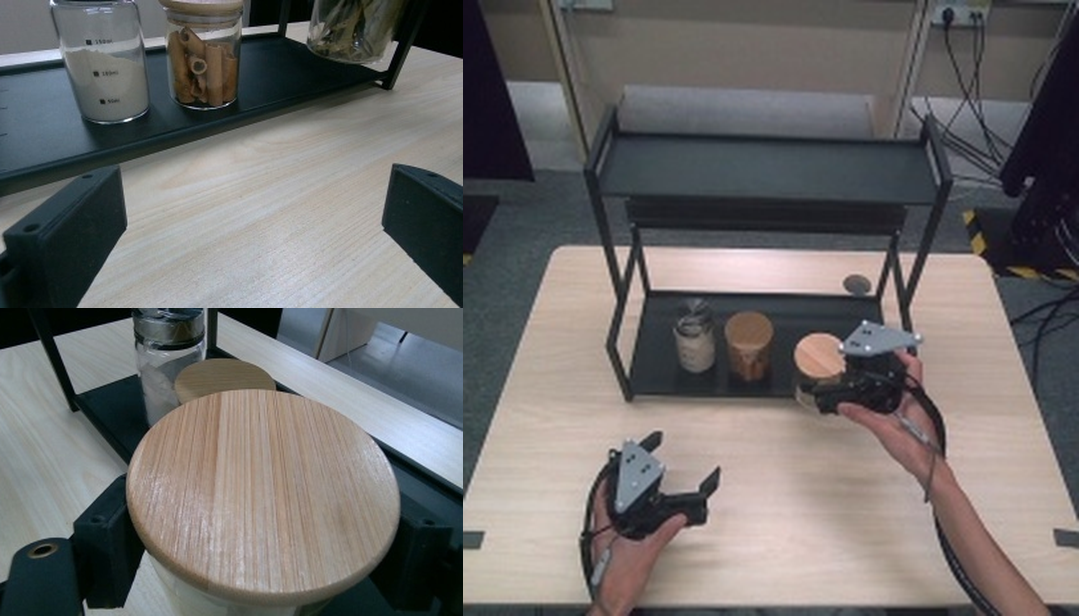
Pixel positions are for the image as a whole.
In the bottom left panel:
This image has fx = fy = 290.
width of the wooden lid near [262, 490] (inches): 2.6
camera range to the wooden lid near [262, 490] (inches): 2.9
